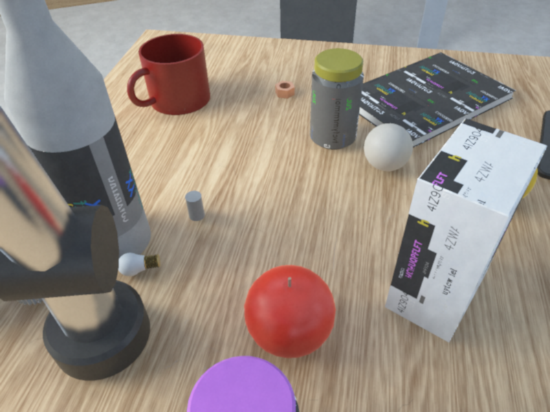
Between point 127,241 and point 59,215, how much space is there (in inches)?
7.16

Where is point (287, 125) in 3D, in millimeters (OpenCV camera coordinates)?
(17, -111, 652)

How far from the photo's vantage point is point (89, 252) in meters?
0.313

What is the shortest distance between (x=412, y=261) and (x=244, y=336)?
6.38 inches

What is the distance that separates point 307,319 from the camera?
0.368 meters

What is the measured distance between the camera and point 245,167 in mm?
592

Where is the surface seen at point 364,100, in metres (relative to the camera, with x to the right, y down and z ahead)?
(0.126, -0.148, 0.667)

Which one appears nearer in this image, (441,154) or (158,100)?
(441,154)

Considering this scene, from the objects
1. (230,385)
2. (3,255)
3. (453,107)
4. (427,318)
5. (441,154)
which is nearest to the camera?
(230,385)

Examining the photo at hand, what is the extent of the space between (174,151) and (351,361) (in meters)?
0.352

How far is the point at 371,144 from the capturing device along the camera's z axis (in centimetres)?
55.2

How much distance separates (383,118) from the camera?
63.6 centimetres

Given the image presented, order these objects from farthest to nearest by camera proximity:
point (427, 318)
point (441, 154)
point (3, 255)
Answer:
point (427, 318), point (441, 154), point (3, 255)

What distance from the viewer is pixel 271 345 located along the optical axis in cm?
37.5

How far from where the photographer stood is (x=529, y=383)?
39.1 cm

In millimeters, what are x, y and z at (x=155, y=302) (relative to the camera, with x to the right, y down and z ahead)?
(-114, 92, 454)

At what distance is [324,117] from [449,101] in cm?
20.5

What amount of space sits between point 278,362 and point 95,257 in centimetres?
18.3

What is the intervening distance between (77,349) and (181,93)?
15.09 inches

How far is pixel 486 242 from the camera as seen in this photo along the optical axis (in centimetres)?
32.7

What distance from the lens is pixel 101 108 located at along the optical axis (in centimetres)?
38.2

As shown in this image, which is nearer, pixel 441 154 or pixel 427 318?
pixel 441 154
